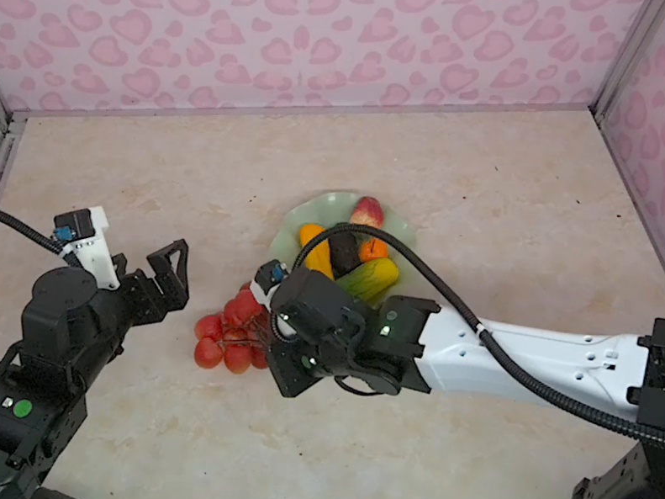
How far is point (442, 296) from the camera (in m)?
0.586
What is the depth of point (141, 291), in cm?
66.1
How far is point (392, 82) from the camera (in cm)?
122.3
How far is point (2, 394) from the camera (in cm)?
54.8
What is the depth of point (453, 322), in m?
0.566
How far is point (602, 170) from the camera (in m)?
1.155
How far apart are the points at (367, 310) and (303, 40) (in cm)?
63.5
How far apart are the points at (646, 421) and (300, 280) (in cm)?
31.8
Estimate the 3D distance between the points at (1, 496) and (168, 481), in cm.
36.2
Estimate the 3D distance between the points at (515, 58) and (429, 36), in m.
0.181
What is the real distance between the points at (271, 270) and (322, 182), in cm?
40.4
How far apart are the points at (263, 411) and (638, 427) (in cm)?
53.1
